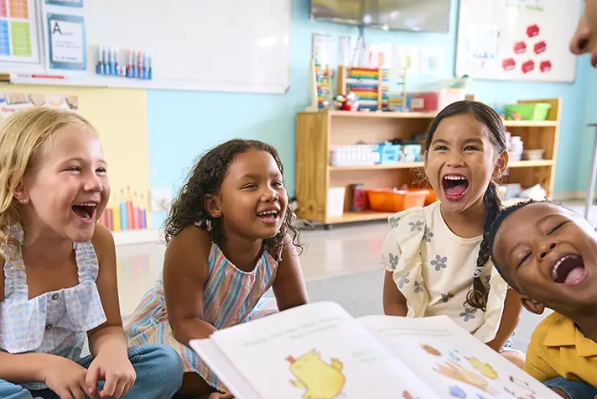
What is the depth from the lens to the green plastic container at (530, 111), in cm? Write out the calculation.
Edges: (503, 111), (549, 111)
Real size across the view: about 33.7 cm
Size in pixels = 549 - 503 = 46 px
Focal length: about 530 px
Distance from the camera = focal length * real size / size in pixels = 530 * 33.7 / 46 = 388.3 cm
